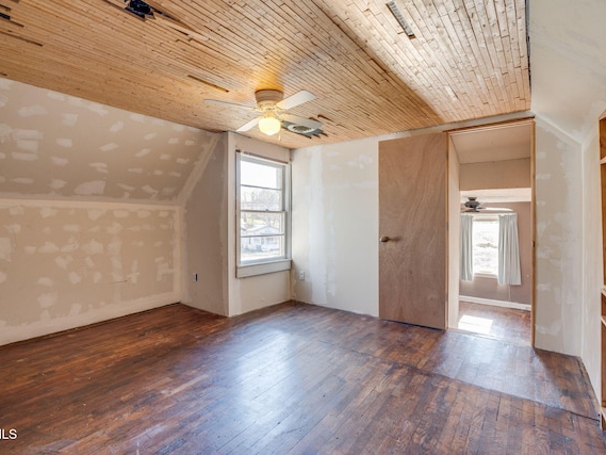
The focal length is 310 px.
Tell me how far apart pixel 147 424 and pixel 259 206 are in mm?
3197

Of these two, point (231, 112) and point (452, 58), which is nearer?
point (452, 58)

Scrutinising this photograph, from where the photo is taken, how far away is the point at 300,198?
505cm

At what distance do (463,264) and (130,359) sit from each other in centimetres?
763

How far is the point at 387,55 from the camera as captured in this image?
2.24m

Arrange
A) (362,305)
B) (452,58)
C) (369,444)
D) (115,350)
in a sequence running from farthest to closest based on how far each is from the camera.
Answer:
1. (362,305)
2. (115,350)
3. (452,58)
4. (369,444)

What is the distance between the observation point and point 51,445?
5.94 ft

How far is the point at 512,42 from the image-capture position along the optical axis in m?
2.04

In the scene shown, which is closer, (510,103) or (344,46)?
(344,46)

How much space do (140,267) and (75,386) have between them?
7.26ft

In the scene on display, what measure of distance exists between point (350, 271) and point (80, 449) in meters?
3.44

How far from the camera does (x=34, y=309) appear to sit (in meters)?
3.53

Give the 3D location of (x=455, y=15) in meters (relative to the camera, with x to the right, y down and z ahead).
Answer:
(0.87, -1.21, 1.80)

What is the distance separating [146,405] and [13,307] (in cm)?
237

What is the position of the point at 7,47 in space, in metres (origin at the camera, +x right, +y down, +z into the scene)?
(-1.97, -1.20, 2.10)

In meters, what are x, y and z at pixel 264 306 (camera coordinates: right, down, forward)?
(-0.57, 1.18, 4.70)

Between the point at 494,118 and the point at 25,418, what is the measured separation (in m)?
4.94

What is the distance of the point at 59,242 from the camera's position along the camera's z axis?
3.76 meters

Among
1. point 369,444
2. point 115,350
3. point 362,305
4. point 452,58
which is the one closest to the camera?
point 369,444

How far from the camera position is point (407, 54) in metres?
2.23

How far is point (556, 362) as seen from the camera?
2944 millimetres

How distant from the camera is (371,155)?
4400 millimetres

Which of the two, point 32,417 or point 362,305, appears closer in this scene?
point 32,417
